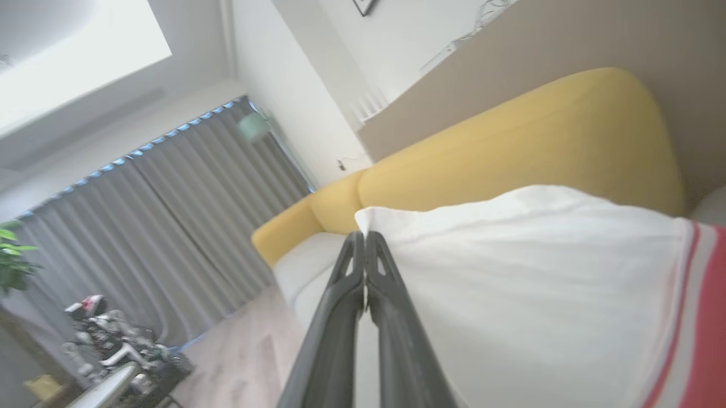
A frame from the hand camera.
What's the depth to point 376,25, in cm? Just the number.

156.6

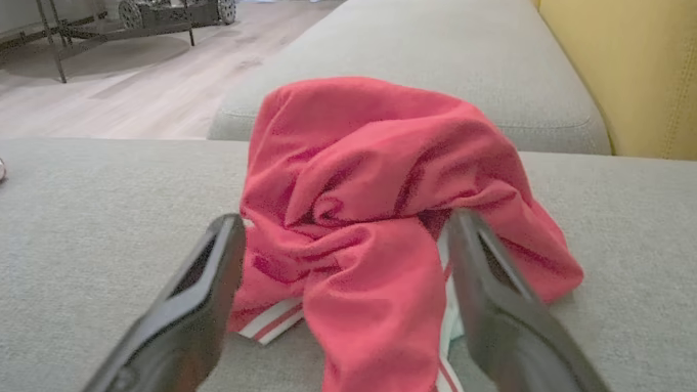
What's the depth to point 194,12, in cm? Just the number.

275.0

